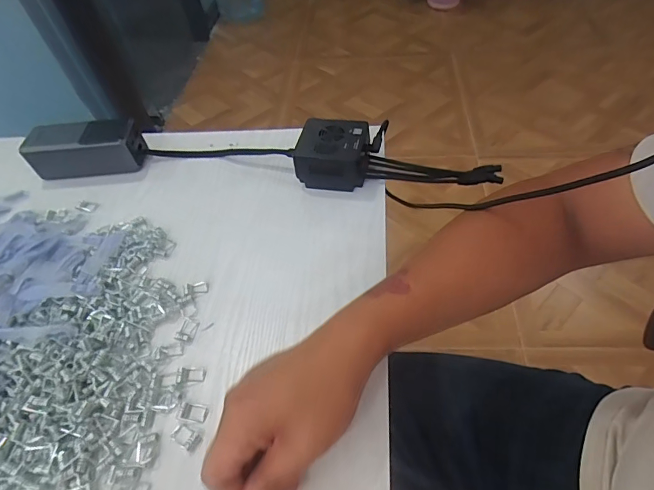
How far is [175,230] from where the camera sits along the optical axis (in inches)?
19.38

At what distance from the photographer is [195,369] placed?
0.381 meters

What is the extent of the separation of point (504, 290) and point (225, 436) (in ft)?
0.817

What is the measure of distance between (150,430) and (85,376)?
77 mm

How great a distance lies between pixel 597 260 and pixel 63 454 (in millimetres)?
460

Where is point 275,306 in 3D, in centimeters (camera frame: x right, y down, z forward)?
(-4.9, 6.1, 42.3)

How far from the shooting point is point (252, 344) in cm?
39.6

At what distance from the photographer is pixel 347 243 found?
18.26 inches

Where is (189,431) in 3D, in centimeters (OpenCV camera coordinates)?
(-10.8, 14.8, 35.0)

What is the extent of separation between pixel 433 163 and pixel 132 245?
1.341 meters

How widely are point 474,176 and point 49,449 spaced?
1.592ft

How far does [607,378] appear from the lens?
1.056 metres

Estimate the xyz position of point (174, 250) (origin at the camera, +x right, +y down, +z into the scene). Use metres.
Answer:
(-0.163, 0.006, 0.474)

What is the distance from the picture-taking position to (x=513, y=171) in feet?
4.990

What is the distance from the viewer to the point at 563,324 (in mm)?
1149

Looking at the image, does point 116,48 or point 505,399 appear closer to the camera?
point 505,399

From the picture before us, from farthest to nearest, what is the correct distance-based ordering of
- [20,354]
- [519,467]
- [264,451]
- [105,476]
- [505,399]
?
1. [505,399]
2. [519,467]
3. [20,354]
4. [105,476]
5. [264,451]

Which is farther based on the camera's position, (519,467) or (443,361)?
(443,361)

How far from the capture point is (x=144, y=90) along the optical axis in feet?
5.716

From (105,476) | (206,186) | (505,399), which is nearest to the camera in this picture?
(105,476)

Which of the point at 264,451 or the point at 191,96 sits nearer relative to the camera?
the point at 264,451

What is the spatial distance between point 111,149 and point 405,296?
0.417 metres

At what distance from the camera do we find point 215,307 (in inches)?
16.72
